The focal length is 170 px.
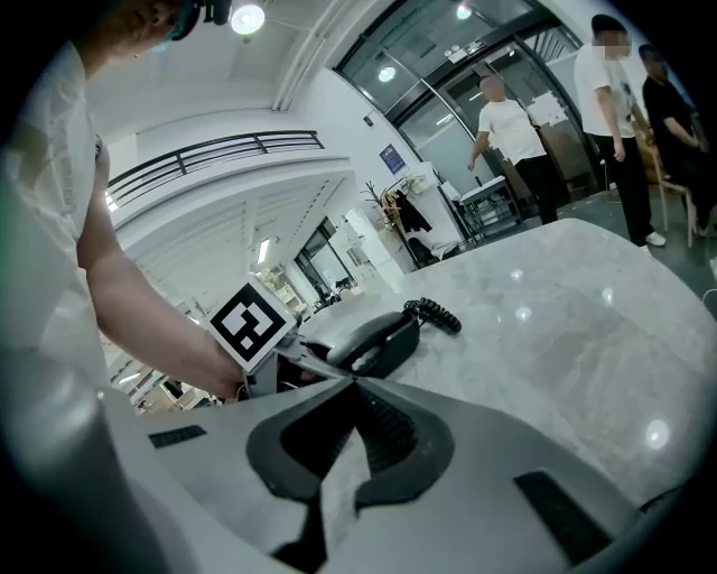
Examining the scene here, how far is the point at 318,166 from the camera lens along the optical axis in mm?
2293

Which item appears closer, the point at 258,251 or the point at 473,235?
the point at 473,235

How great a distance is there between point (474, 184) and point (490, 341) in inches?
119.74

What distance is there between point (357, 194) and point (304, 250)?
2168 millimetres

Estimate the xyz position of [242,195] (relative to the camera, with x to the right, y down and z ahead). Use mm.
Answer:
(-1426, -1160, 1690)

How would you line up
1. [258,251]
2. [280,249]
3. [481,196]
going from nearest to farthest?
[481,196]
[258,251]
[280,249]

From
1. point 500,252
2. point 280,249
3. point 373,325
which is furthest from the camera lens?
point 280,249

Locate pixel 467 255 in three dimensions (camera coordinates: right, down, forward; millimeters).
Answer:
(289, -92, 400)

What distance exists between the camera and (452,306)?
0.844 ft

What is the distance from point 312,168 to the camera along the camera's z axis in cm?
221.6

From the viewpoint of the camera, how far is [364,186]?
9.155 ft

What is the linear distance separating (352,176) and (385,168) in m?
0.683

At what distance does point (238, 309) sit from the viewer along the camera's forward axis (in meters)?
0.133

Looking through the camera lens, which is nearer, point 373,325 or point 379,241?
point 373,325

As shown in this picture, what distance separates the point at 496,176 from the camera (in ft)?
5.861

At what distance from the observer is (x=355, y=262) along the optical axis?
11.262 feet

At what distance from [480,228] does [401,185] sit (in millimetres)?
1475

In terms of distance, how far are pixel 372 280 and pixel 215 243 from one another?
9.840 ft

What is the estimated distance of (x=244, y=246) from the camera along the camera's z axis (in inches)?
122.67

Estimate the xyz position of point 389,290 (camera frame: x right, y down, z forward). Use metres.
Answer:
(0.099, 0.003, 0.538)

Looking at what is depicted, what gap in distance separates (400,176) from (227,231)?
9.803ft

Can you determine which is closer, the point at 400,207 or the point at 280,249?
the point at 400,207

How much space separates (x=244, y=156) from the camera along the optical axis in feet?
6.066
